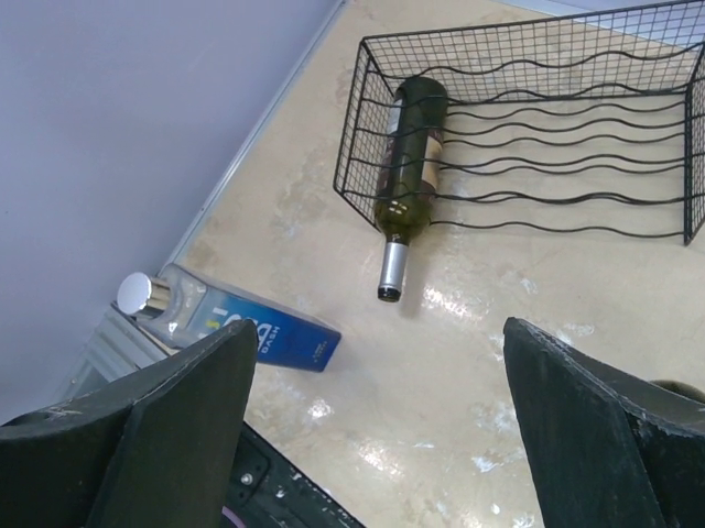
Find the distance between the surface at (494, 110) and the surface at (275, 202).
0.35 m
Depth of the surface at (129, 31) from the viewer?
0.63 m
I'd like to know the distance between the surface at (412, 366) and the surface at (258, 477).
0.25 m
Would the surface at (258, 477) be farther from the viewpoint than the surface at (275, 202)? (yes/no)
No
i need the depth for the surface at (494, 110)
0.64 m
